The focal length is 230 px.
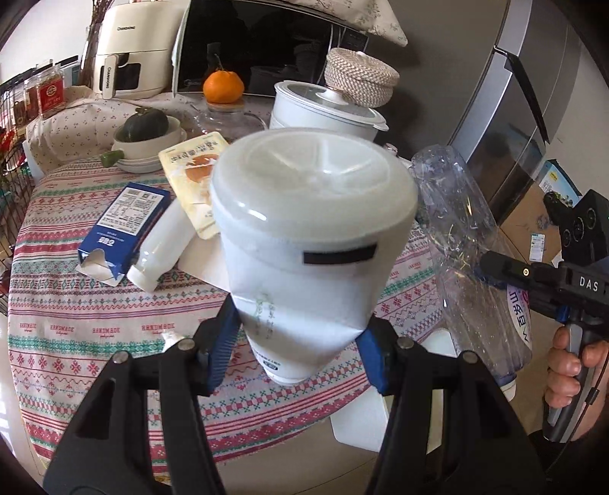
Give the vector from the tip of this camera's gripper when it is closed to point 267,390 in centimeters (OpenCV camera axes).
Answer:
(-2.8, 12.3, 7.9)

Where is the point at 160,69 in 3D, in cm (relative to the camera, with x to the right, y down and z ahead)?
(-34.6, -44.2, 40.9)

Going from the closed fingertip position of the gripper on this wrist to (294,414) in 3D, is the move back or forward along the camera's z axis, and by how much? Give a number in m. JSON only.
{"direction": "forward", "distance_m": 0.069}

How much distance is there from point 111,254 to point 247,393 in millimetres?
231

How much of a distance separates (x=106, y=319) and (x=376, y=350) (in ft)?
0.93

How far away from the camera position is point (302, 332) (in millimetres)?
82

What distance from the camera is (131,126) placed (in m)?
0.33

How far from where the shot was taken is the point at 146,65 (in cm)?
36.5

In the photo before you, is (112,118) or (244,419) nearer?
(244,419)

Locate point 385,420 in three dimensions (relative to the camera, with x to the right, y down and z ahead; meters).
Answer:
(0.133, 0.265, 0.249)

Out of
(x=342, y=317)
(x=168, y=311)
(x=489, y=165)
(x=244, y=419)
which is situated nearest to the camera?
(x=342, y=317)

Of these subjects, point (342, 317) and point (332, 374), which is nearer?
point (342, 317)

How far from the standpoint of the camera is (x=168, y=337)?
0.705 ft

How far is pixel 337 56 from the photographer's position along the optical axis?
35.2cm

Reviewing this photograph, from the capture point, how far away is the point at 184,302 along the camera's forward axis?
0.25m

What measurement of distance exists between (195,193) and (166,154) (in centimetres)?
6.8

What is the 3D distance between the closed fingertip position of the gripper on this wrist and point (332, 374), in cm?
16.9

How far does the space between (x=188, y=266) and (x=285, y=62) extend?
48.8 cm

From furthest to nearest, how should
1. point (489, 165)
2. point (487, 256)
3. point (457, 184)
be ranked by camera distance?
point (489, 165), point (457, 184), point (487, 256)

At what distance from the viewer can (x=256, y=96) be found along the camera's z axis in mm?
489

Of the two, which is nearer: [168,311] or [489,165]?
[168,311]

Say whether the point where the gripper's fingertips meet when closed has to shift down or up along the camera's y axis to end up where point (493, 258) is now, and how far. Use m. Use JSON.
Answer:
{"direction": "up", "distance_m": 0.022}

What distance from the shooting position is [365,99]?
407 millimetres

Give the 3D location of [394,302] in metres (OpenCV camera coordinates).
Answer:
(0.154, 0.097, 0.331)

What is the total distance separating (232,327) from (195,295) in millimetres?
196

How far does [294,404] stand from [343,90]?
509 millimetres

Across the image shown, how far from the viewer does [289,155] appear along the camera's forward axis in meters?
0.07
